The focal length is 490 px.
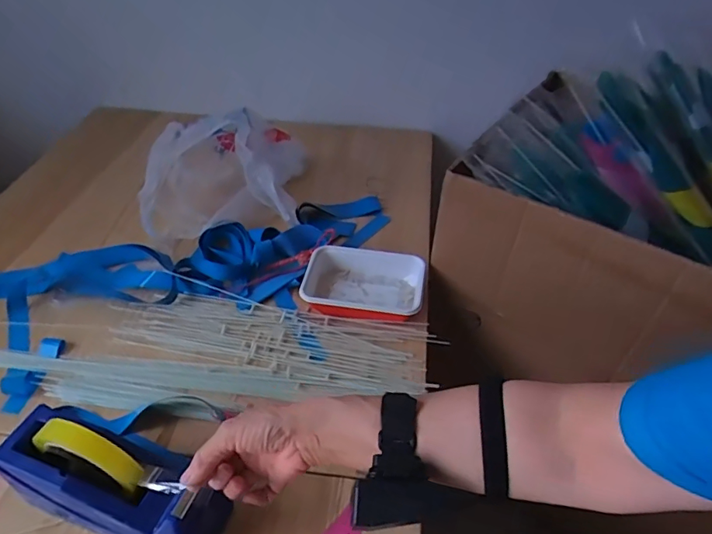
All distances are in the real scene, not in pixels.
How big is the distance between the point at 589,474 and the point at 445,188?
0.390 meters

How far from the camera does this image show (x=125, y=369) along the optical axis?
0.620 m

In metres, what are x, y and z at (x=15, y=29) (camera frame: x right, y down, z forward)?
(-0.734, -0.513, 1.087)

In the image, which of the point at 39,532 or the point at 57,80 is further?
the point at 57,80

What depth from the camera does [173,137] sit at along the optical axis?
0.751m

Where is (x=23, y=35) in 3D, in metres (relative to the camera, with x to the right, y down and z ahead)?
(-0.726, -0.505, 1.099)

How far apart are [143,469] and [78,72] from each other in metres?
1.068

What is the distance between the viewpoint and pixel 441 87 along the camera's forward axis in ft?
2.231

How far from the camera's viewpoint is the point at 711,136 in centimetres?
71.9

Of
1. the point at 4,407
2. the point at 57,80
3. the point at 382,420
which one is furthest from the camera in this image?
the point at 57,80

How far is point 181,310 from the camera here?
696 millimetres

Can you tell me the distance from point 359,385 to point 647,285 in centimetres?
36.2

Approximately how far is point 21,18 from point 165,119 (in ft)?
1.085

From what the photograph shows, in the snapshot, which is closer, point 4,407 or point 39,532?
point 39,532

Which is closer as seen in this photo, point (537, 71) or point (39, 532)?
point (39, 532)

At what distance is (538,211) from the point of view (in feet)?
1.864

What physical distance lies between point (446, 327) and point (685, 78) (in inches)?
20.74

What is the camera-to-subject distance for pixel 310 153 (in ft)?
3.150

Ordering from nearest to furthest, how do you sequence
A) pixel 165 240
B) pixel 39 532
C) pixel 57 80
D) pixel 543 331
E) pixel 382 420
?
1. pixel 382 420
2. pixel 39 532
3. pixel 543 331
4. pixel 165 240
5. pixel 57 80

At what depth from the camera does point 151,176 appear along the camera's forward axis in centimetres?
73.1

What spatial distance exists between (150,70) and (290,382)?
0.858 m

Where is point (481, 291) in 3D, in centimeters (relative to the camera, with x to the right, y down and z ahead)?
(18.2, 3.6, 70.2)

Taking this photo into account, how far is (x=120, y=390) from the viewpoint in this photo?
597 mm
